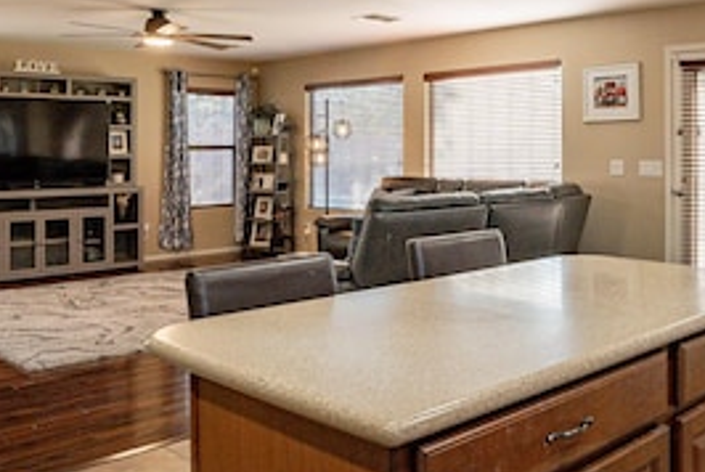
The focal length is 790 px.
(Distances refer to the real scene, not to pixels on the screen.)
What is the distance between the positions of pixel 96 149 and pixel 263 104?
2087 millimetres

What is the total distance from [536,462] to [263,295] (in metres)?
1.11

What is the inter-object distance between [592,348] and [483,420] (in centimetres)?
35

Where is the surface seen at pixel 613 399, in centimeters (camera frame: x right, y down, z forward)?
(56, 35, 165)

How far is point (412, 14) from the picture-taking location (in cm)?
672

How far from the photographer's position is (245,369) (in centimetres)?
162

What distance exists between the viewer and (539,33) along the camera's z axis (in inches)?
274

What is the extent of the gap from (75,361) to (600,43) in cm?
454

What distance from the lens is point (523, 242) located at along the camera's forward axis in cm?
596

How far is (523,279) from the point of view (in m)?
2.56

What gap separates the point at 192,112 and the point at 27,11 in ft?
10.7

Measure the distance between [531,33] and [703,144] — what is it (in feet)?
6.59

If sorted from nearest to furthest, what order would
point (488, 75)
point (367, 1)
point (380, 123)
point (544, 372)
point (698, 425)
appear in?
point (544, 372), point (698, 425), point (367, 1), point (488, 75), point (380, 123)

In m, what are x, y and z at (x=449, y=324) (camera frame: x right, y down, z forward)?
(0.24, 0.21, 1.94)

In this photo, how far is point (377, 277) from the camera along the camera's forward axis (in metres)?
5.22

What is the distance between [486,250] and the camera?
10.0 feet

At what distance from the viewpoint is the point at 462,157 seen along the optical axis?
7944 mm

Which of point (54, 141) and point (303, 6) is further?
point (54, 141)

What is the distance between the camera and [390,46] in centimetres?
859

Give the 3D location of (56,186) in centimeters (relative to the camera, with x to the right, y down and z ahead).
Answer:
(-296, -57, 922)

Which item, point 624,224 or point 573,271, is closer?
point 573,271

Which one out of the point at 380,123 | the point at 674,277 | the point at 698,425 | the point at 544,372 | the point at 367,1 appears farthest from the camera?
the point at 380,123

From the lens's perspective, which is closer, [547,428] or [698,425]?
[547,428]
